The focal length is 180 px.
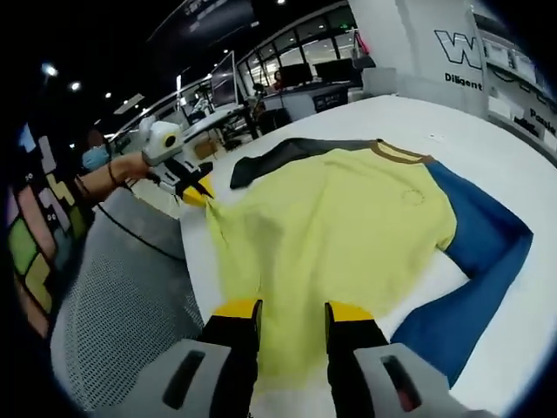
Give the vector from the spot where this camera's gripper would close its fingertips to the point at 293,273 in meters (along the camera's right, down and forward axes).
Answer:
(-0.007, 0.004, 0.063)

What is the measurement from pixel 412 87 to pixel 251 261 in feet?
4.082

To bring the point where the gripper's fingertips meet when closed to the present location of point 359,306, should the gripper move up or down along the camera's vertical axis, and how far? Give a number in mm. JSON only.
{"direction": "down", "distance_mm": 24}

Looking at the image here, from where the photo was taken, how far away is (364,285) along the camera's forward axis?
15.8 cm

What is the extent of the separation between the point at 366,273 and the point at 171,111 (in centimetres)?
639.5

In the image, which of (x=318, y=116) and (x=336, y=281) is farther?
(x=318, y=116)

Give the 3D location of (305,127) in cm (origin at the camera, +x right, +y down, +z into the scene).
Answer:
(5.5, -30.0, 55.4)

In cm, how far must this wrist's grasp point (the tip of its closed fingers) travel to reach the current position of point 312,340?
5.2

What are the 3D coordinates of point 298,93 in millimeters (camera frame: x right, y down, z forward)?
(106, -1519, 1869)

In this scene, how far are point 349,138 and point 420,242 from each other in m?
0.336

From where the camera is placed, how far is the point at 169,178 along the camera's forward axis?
265mm

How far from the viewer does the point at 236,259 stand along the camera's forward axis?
8.98 inches

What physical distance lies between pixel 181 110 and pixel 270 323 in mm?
6248

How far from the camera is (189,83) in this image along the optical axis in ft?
12.583

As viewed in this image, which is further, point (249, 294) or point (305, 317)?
point (249, 294)

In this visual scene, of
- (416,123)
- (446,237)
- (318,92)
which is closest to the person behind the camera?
(446,237)

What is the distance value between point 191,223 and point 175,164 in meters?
0.121

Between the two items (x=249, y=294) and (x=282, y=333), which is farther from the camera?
(x=249, y=294)

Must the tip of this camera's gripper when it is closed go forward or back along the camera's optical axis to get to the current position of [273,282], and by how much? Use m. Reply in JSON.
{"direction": "forward", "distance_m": 0.062}

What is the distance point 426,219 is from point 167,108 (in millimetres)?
6421

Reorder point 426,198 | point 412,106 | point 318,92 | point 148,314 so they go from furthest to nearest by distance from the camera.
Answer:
1. point 318,92
2. point 412,106
3. point 426,198
4. point 148,314

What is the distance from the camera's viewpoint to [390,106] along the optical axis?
596 millimetres

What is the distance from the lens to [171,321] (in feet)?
0.502

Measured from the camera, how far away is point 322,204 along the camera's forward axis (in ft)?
0.848

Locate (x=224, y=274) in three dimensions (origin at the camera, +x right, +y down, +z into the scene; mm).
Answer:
(-83, 72, 215)

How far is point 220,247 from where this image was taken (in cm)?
25.0

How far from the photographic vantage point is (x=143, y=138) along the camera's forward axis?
0.699 feet
